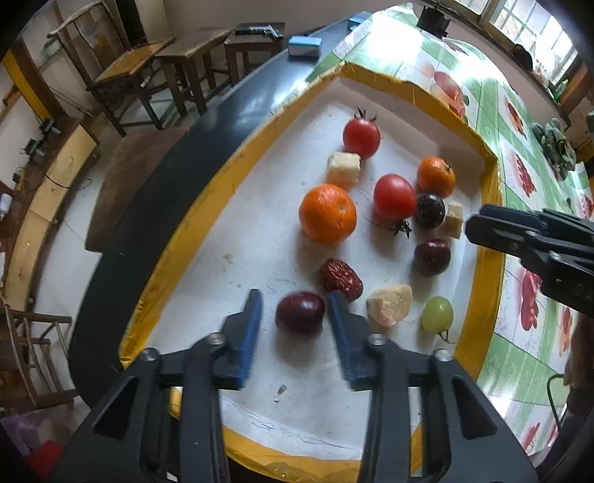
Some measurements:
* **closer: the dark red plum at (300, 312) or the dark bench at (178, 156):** The dark red plum.
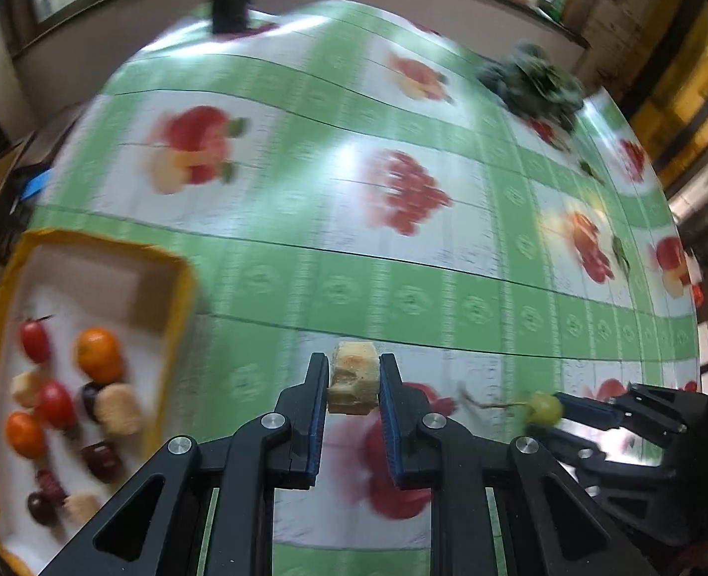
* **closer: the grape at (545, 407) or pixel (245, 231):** The grape at (545, 407).
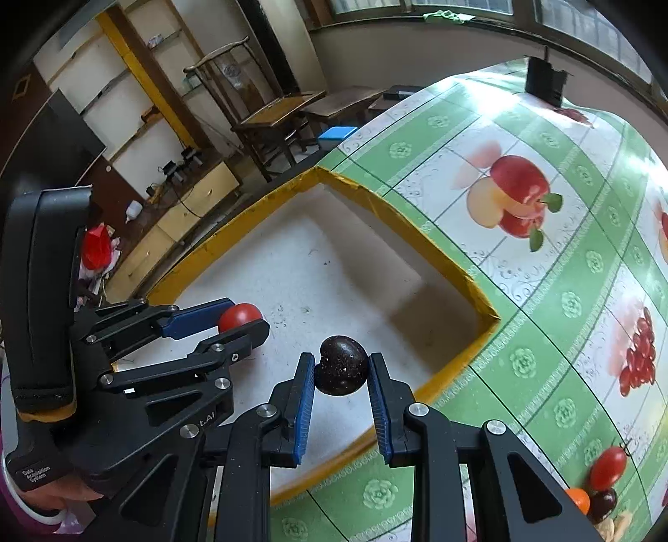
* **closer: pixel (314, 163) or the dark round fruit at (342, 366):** The dark round fruit at (342, 366).
